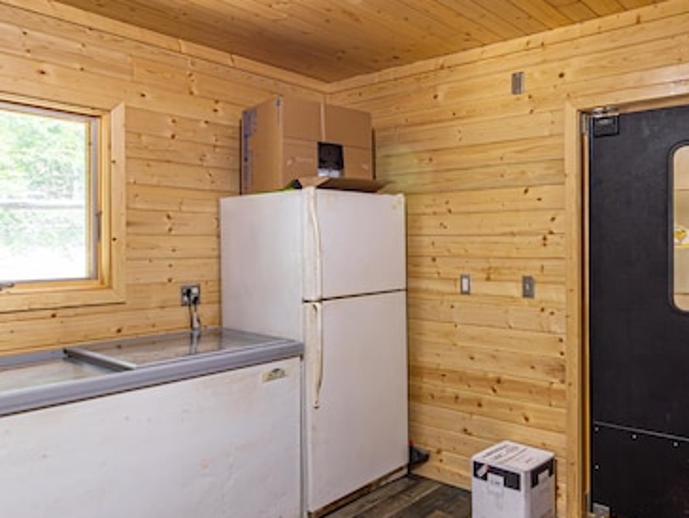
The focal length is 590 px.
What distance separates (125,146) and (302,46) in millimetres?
1074

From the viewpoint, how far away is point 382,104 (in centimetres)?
375

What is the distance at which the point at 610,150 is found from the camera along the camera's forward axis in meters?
2.76

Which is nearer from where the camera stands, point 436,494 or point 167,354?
point 167,354

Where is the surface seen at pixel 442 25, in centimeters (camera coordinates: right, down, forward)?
(50, -117, 296)

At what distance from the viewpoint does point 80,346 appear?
9.40ft

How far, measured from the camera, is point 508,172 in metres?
3.13

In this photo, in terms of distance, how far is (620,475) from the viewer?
2.76 m

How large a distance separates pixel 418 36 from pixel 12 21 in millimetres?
1851

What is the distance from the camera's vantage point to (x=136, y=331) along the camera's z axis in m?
3.12

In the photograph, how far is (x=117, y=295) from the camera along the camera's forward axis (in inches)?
119

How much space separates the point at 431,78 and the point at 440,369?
1720 millimetres

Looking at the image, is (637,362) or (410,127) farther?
(410,127)

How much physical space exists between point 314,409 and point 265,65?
2.05m

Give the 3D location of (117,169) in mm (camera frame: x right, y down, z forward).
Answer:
(-1090, -435, 3054)

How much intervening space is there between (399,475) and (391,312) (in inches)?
38.9

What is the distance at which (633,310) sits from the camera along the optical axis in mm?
2697

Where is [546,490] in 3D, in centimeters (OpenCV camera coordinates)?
(101, 116, 284)

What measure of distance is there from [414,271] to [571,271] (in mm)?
1016

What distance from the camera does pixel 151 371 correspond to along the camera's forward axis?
243 cm

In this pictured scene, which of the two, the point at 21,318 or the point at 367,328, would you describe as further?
the point at 367,328
